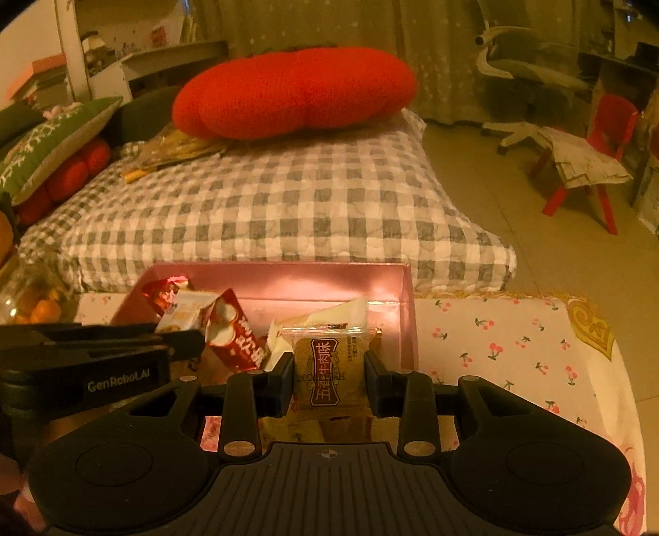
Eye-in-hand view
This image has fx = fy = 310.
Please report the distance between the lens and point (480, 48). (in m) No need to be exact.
1.06 meters.
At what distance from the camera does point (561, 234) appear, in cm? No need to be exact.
81 centimeters.
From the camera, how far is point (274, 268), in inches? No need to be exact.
10 inches.
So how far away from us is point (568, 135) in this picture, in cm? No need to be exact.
79 centimeters.
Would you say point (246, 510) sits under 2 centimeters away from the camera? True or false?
False.
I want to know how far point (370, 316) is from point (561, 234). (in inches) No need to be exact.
37 inches.
